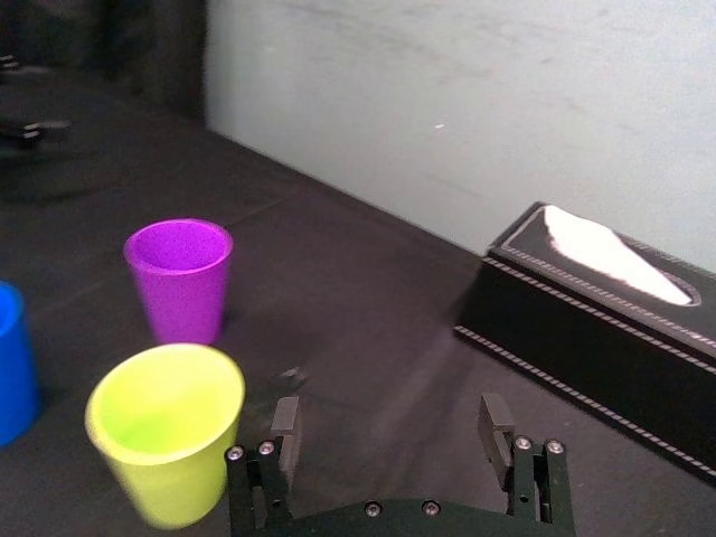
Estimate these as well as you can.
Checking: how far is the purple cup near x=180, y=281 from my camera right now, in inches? 10.7 in
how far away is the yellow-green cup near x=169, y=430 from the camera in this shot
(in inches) 9.4 in
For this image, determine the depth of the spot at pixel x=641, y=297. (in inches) 12.3 in
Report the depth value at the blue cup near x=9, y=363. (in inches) 8.7 in
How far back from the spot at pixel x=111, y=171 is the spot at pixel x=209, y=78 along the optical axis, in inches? 19.7 in
